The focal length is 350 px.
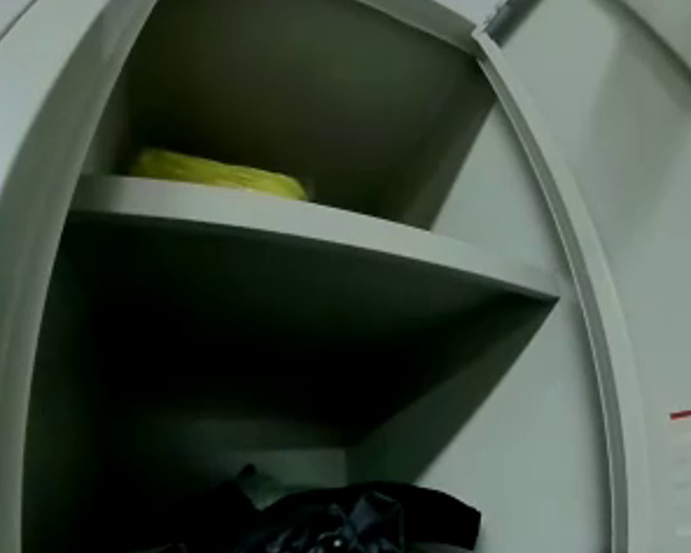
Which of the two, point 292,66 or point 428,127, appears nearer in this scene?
point 292,66

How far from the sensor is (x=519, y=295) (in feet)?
0.863

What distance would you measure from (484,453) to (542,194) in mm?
202

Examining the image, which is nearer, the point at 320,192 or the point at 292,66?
the point at 292,66

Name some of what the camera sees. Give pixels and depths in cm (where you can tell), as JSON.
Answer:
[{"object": "open locker", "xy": [236, 374]}, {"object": "shelf", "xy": [327, 241], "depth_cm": 16.5}]

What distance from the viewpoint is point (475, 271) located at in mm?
202

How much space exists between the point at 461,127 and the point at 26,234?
0.362 m

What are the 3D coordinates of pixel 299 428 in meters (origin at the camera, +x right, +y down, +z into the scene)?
(-0.056, 0.195, 0.423)

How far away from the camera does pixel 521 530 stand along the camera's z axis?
0.664 feet

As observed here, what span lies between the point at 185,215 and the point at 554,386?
0.241 meters

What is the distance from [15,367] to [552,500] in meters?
0.284

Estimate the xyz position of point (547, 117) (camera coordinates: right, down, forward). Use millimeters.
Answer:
(136, -112, 233)

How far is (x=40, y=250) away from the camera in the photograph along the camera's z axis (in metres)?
0.072

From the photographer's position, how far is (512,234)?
28.3 centimetres

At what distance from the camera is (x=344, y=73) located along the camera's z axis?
310 mm

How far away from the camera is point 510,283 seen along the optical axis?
21.4cm

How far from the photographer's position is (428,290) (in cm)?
23.0

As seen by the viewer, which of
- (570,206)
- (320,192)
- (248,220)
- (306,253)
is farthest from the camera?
(320,192)
